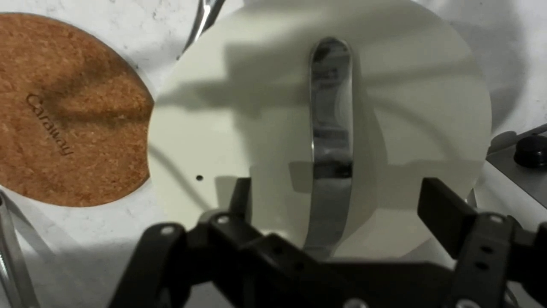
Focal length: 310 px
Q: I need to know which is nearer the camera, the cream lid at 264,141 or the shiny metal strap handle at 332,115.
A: The shiny metal strap handle.
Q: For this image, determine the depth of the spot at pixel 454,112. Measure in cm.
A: Approx. 17.5 centimetres.
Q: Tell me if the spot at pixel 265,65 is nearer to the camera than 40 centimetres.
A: Yes.
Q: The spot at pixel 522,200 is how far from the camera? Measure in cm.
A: Approx. 25.6 centimetres.
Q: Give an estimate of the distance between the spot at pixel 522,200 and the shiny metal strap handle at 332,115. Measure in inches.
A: Approx. 8.3 inches.
